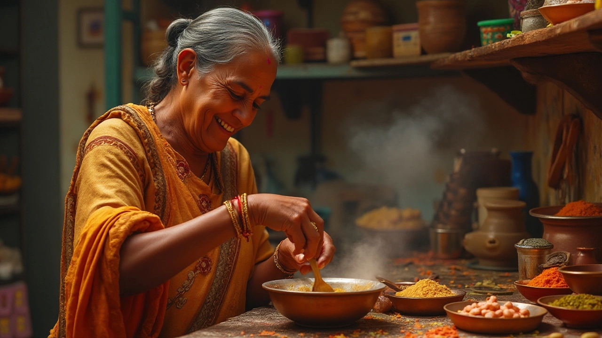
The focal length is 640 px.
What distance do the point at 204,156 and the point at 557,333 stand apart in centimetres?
136

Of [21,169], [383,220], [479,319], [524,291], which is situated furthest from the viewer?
[21,169]

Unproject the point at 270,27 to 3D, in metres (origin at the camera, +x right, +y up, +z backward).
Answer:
(-0.22, 1.03, -4.63)

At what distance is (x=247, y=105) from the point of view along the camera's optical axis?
2209 millimetres

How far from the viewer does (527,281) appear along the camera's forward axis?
2.21 meters

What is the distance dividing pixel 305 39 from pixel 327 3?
2.18ft

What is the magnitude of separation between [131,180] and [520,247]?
143cm

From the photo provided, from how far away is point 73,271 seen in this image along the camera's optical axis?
1813mm

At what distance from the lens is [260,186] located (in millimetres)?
5227

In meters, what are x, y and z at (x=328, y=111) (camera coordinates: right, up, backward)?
(0.23, 0.47, -5.16)

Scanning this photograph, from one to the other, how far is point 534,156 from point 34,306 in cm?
436

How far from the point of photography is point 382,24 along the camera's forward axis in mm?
4469

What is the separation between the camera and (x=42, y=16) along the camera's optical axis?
5.59m

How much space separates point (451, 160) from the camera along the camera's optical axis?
4.78 m

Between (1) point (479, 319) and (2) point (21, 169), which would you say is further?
(2) point (21, 169)

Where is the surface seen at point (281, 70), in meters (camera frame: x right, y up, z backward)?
(-0.14, 0.69, -4.46)

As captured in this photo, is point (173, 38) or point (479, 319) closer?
point (479, 319)

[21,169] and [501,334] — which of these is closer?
[501,334]

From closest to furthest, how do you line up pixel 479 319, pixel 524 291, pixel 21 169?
1. pixel 479 319
2. pixel 524 291
3. pixel 21 169

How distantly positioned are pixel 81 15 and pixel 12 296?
99.8 inches

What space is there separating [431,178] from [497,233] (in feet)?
5.44

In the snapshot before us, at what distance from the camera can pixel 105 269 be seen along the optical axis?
175 centimetres

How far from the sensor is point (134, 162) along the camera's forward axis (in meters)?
2.01
